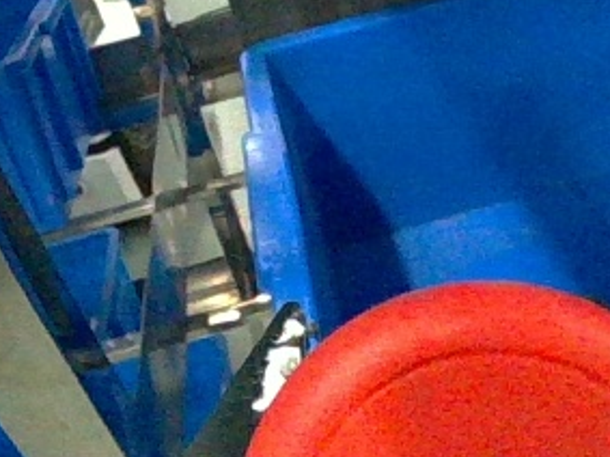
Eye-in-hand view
In terms of distance from the camera, does pixel (427, 91) exceed pixel (11, 246)?
Options: No | Yes
Answer:
Yes
What distance separates pixel (427, 91) from pixel (11, 246)?
Options: 27in | 6in | 13in | 55in
Answer:
13in
How much extra distance from the camera does pixel (134, 93) have compared with pixel (561, 11)?
Options: 21in | 11in
Answer:
21in
